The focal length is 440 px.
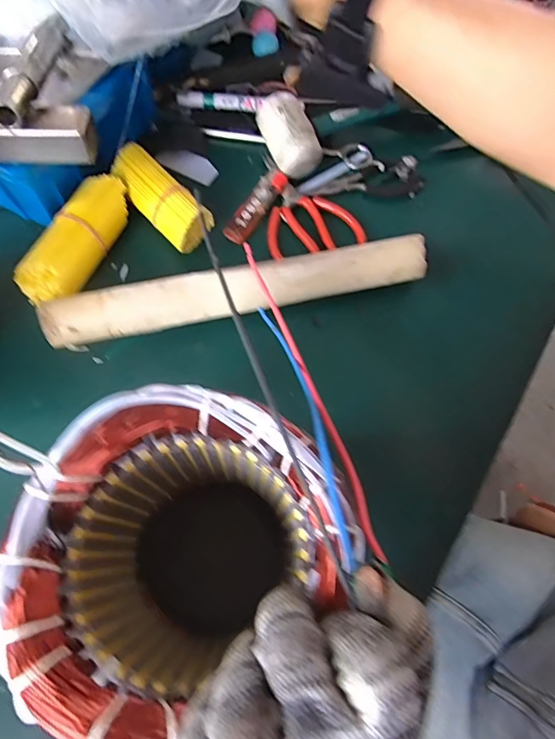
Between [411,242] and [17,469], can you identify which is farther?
[411,242]

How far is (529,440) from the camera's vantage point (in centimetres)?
109.8

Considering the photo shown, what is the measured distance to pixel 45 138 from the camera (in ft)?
1.110

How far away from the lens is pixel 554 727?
305mm

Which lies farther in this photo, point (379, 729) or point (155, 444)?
point (155, 444)

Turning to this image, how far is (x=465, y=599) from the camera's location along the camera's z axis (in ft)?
1.503

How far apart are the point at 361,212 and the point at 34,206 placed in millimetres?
319

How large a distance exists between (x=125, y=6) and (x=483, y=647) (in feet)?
2.216

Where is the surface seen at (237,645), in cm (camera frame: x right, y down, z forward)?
(-1.4, 10.0, 15.4)

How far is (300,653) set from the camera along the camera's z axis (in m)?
0.133

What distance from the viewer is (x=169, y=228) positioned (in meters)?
0.412

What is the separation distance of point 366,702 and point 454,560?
1.379 feet

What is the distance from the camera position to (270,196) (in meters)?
0.445

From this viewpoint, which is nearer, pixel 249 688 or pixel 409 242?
pixel 249 688

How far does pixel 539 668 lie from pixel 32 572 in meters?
0.426

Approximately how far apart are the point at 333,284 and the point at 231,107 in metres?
0.258

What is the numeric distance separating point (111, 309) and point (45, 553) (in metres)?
0.229

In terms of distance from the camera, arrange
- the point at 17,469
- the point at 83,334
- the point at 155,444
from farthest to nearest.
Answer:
1. the point at 83,334
2. the point at 155,444
3. the point at 17,469

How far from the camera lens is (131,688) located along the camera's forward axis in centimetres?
17.4

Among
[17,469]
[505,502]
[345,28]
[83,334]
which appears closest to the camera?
[17,469]

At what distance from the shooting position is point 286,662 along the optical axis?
132 mm

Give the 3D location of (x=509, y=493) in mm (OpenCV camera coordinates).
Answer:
(573, 307, 1055)

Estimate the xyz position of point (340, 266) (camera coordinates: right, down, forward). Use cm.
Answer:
(5.7, -9.2, 39.3)
